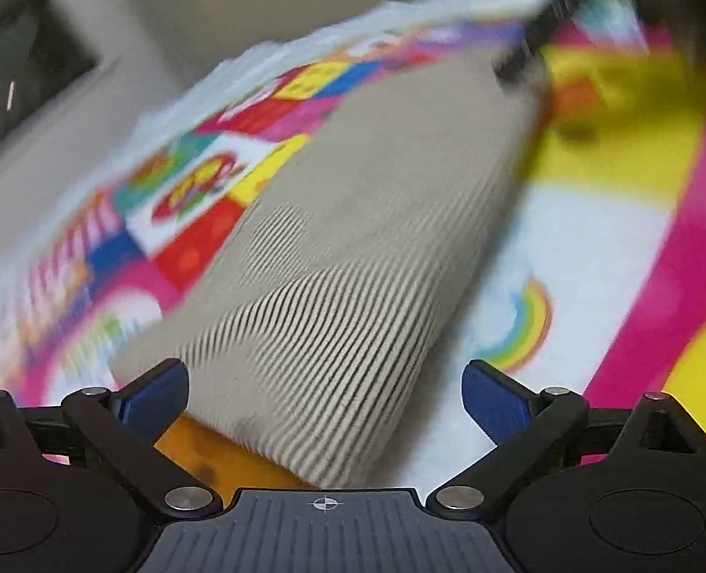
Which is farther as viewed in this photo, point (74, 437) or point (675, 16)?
point (675, 16)

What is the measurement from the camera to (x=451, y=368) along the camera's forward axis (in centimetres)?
20.1

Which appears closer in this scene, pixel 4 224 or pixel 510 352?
pixel 510 352

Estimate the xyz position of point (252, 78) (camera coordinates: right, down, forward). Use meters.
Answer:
(-0.198, -0.413, 0.836)

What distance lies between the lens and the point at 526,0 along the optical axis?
510 mm

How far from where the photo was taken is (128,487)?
6.4cm

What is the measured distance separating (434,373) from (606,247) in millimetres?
104

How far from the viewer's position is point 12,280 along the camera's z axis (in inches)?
27.10

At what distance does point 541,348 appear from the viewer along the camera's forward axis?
0.604 feet

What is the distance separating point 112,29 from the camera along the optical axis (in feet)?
5.49

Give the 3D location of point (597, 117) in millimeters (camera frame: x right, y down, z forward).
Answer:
(170, -113, 270)

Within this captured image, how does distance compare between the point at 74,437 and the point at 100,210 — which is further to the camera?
the point at 100,210

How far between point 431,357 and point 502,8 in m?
0.54

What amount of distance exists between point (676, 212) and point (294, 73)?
651 mm

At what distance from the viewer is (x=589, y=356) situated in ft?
0.56

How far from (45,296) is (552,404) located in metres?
0.61

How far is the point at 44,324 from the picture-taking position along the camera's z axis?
0.45 metres
